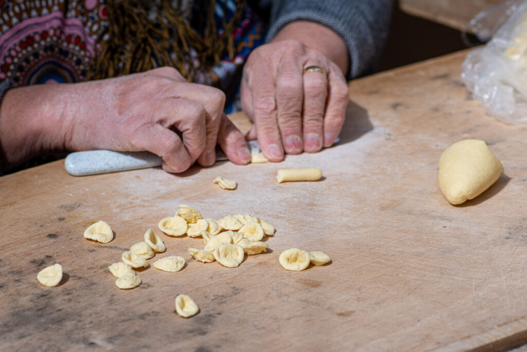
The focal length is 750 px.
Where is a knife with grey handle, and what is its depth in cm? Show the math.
Location: (125, 161)
Endpoints: (64, 165), (338, 139)
Size in the image = √((338 - 64)² + (165 - 139)²) = 275 px
True size ≈ 21.1 cm
Depth = focal length × true size / size in the image = 750 × 21.1 / 275 = 57.5 cm
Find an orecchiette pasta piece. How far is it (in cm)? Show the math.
Location: (228, 255)
Endpoints: (214, 251), (243, 257)
Size in the image = √((243 - 214)² + (257 - 251)²) = 30 px
True size ≈ 1.9 cm
Depth = focal length × true size / size in the image = 750 × 1.9 / 30 = 47.5 cm
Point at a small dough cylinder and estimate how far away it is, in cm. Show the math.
Location: (299, 174)
Endpoints: (276, 176), (321, 173)
Size in the image = √((321 - 276)² + (176 - 173)²) = 45 px
True size ≈ 3.4 cm
Depth = focal length × true size / size in the image = 750 × 3.4 / 45 = 56.7 cm
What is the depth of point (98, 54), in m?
0.662
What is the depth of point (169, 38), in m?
0.685
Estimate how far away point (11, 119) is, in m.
0.585
